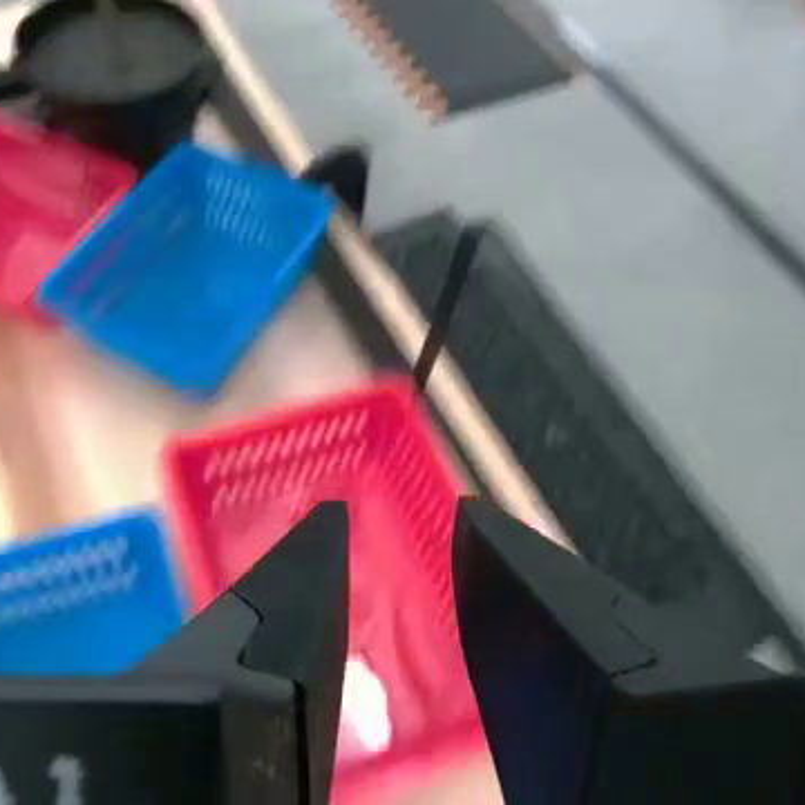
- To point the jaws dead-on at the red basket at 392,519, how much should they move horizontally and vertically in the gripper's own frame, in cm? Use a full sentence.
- The alignment correction needed for the red basket at 392,519 in the gripper frame is 1.9 centimetres to the right and 11.9 centimetres down.
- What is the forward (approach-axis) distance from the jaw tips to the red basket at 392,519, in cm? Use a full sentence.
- The approach depth from the fingertips to the red basket at 392,519 is about 21.3 centimetres.
